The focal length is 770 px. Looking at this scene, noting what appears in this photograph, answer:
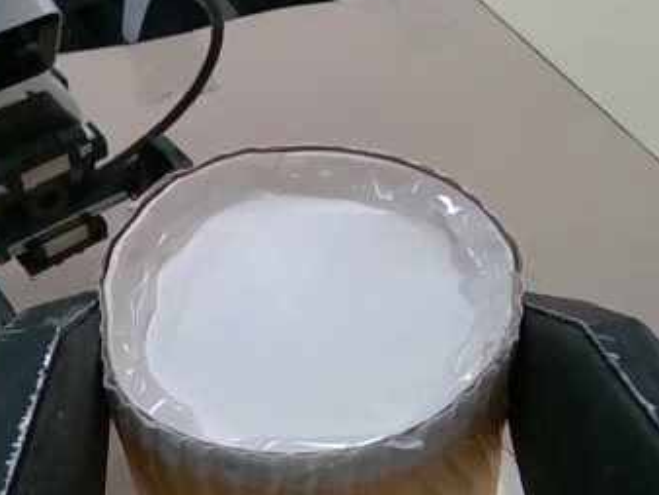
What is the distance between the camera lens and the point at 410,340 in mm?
92

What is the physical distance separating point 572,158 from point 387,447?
1.343 ft

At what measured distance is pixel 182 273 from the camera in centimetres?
10.2

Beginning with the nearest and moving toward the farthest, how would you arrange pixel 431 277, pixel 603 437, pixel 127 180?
pixel 603 437, pixel 431 277, pixel 127 180

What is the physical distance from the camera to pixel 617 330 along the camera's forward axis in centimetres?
8.4

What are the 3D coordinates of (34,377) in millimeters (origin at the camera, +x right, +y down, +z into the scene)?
(-28, 12, 72)

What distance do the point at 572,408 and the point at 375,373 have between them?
0.021 metres

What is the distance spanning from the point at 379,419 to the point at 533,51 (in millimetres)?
532

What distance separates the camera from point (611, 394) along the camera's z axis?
75 mm

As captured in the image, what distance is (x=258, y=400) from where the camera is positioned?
0.279 feet

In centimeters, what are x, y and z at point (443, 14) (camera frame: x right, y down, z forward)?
(8.8, -18.5, 63.6)

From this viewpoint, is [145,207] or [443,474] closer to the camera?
[443,474]

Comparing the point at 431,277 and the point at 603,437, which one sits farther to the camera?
the point at 431,277

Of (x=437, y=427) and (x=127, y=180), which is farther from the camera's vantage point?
(x=127, y=180)

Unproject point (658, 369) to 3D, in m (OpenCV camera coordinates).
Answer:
(0.030, 0.011, 0.075)

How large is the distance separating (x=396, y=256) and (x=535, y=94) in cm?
45.0

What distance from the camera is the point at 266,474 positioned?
0.080 m

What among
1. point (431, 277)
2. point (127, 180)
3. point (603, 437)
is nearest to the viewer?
point (603, 437)

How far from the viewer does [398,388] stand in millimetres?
86

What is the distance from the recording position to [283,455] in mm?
79

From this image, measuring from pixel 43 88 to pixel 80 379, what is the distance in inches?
8.06

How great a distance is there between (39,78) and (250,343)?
0.199m

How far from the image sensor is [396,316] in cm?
9.5
